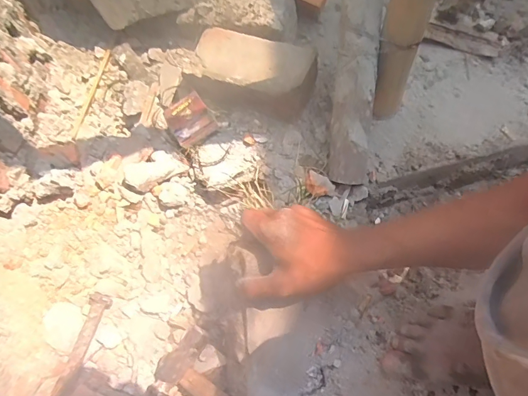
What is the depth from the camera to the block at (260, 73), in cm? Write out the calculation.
Opposite edges: (195, 51), (316, 80)
Real size across the view ≈ 20.4 cm
Size in pixels = √((316 − 195)² + (80 − 51)²) = 124 px
Focal length ≈ 410 px
Depth = focal length × real size ÷ size in pixels = 410 × 20.4 ÷ 124 = 67.5 cm
